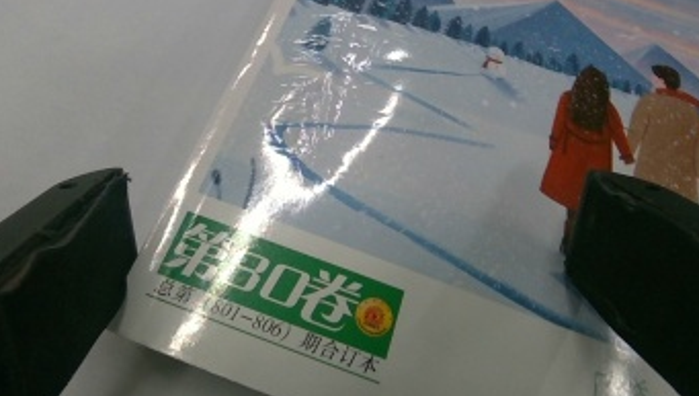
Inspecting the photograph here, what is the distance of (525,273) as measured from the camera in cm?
9.0

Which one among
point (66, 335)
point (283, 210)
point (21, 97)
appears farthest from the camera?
point (21, 97)

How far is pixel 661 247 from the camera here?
0.071m

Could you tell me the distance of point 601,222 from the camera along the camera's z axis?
0.263 feet

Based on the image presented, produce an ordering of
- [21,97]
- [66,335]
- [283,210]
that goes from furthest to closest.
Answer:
[21,97] > [283,210] > [66,335]

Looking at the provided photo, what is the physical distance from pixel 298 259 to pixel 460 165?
1.61 inches

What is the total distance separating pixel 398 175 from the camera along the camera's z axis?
0.094m

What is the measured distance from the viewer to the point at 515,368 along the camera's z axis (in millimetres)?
83

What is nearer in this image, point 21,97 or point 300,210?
point 300,210

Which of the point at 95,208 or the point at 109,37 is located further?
the point at 109,37

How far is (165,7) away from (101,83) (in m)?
0.032

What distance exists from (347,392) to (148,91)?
0.094 metres

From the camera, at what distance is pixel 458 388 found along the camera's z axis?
0.265ft

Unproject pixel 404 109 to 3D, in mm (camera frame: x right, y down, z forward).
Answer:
(12, -20, 101)

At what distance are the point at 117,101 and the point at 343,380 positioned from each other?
0.308ft

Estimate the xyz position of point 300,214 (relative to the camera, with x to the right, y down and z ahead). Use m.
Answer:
(-0.010, 0.003, 0.088)

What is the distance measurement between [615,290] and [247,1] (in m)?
0.123

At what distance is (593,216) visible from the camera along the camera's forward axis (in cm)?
8.2

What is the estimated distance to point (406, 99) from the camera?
102 mm

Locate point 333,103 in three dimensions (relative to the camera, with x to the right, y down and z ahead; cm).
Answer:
(-0.4, -2.1, 9.9)

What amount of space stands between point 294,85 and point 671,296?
0.260ft

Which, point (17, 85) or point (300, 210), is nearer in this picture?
point (300, 210)

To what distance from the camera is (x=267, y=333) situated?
7.9 centimetres
